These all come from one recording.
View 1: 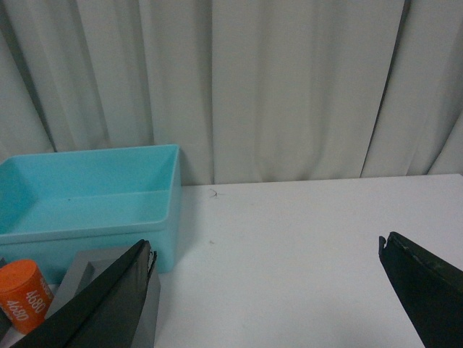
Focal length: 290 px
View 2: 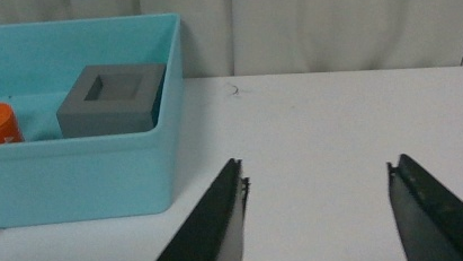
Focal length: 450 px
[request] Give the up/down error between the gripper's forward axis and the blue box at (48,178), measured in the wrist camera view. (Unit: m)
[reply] 0.201 m down relative to the gripper axis.
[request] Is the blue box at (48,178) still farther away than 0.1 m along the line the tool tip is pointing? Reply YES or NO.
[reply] YES.
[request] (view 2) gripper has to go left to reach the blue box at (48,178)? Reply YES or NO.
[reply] YES.
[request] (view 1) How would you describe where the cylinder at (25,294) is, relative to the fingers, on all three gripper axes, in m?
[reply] 0.236 m to the left, 0.199 m down and 0.132 m forward, relative to the hand.
